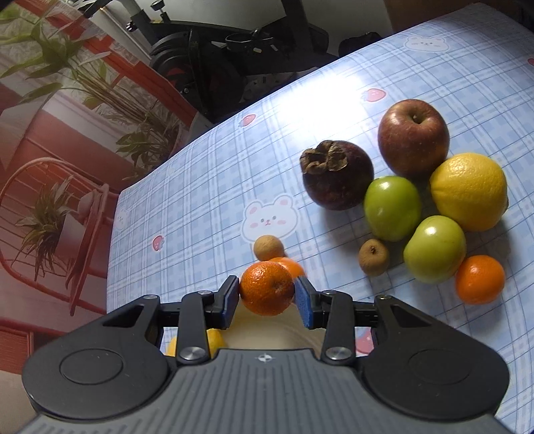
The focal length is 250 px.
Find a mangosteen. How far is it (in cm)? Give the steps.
Pixel: (337, 175)
Opposite edges: (332, 140), (343, 210)
Size in pixels = sqrt((343 - 332)^2 + (210 - 140)^2) = 71 px
Actual size: about 5.7 cm
Depth = focal length * actual size / size in pixels = 250 * 5.7 / 71 = 20.1 cm
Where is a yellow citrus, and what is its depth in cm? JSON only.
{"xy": [469, 191], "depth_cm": 12.5}
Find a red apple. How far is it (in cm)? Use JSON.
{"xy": [413, 137], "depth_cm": 15.5}
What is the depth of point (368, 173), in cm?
18.8
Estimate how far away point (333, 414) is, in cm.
3.7
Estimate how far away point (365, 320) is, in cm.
8.4
